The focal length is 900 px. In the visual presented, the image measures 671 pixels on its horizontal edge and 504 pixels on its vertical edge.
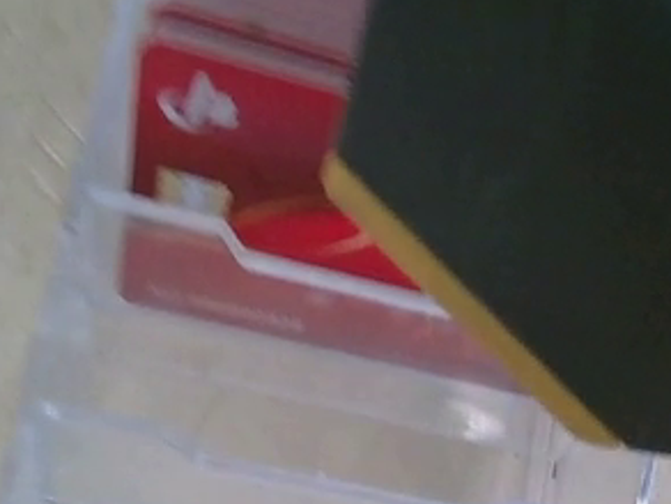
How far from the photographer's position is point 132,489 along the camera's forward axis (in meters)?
0.183

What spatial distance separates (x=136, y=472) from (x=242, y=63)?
0.309ft

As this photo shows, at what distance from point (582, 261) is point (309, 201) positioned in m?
0.084

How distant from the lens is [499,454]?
197 millimetres

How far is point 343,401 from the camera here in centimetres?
19.6

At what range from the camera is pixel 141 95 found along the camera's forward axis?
132 millimetres

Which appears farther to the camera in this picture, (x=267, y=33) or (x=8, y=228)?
(x=8, y=228)

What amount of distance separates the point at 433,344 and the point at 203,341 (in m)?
0.055

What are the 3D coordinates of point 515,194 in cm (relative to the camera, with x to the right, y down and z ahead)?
(1.2, -0.4, 6.0)

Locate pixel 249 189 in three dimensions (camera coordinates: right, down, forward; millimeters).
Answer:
(-13, -9, 140)

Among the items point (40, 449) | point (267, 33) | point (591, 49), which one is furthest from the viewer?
point (40, 449)

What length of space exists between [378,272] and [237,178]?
0.027 m

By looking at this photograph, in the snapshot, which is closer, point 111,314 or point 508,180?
point 508,180

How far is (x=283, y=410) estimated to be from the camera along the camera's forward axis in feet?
0.633

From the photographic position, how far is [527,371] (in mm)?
74

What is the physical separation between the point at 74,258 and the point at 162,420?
0.129 ft

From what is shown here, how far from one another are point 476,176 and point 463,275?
1.1cm

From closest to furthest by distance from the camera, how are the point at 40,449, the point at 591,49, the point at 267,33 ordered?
the point at 591,49, the point at 267,33, the point at 40,449

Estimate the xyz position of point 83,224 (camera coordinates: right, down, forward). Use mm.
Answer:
(-54, -5, 200)

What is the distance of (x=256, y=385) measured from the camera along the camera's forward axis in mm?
194

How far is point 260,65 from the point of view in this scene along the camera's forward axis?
0.424ft

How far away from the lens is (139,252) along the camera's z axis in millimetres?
150

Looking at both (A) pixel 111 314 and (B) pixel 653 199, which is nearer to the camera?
(B) pixel 653 199
